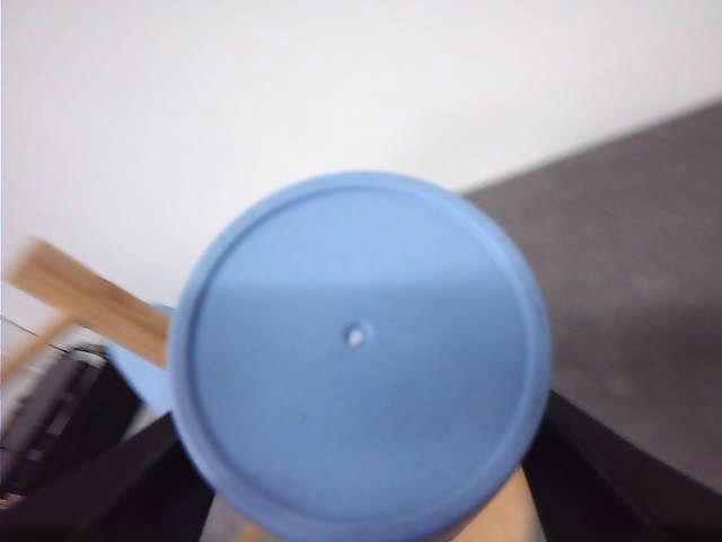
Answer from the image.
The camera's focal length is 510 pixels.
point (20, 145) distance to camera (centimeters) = 86.7
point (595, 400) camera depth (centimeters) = 37.7
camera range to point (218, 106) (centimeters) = 66.5
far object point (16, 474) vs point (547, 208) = point (16, 474)
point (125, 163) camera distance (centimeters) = 82.0
